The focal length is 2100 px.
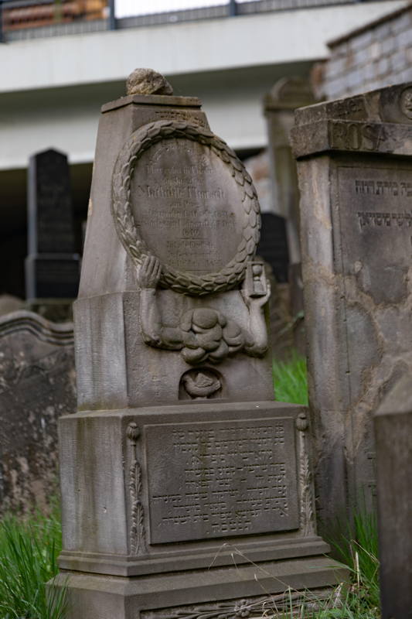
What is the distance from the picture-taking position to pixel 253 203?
1092 cm

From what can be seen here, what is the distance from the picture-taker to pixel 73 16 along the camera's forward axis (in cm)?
3872

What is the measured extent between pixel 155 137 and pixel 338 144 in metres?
1.34

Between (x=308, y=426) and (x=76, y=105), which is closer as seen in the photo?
(x=308, y=426)

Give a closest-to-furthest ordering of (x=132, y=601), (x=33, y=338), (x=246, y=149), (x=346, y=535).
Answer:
1. (x=132, y=601)
2. (x=346, y=535)
3. (x=33, y=338)
4. (x=246, y=149)

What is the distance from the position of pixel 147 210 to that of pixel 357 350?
5.56ft

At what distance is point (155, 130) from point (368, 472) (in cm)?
228

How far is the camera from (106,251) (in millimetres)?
10497

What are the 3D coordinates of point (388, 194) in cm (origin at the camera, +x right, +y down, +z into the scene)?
(102, -64, 1172)

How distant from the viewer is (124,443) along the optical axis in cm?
974

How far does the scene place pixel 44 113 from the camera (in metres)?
35.8

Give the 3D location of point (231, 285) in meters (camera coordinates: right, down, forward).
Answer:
(0.13, -0.12, 10.63)

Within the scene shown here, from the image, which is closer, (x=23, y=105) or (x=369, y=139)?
(x=369, y=139)

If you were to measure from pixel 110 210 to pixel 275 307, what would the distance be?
9568 mm

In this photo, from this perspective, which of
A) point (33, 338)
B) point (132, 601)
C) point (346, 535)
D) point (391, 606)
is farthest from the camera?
point (33, 338)

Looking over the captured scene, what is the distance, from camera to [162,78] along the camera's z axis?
10.8 m

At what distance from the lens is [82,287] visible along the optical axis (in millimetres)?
10826

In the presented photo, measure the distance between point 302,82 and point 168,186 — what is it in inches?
717

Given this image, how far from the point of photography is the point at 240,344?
10569 mm

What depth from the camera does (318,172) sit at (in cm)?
1150

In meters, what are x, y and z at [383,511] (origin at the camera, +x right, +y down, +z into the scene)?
(0.57, 0.65, 6.74)

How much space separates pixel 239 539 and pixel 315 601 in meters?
0.48

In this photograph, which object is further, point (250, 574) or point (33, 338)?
point (33, 338)
